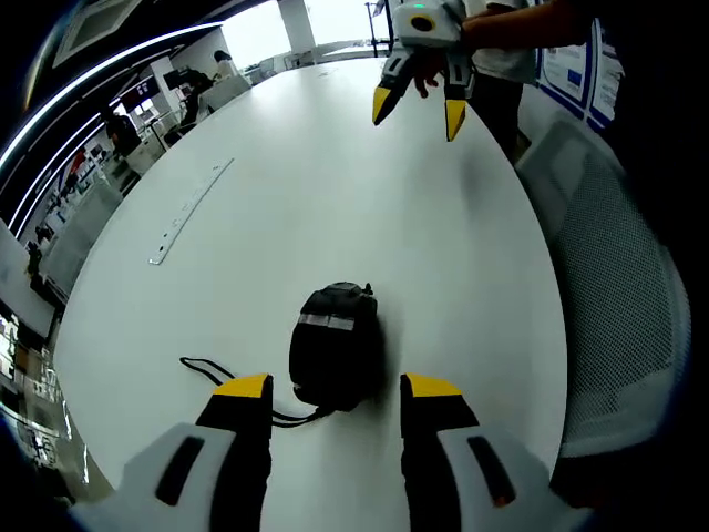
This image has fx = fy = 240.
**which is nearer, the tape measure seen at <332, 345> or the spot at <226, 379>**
tape measure seen at <332, 345>

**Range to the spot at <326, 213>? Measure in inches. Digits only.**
11.5

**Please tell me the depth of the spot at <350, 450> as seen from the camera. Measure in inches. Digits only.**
5.9

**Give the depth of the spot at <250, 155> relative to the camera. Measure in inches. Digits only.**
17.0

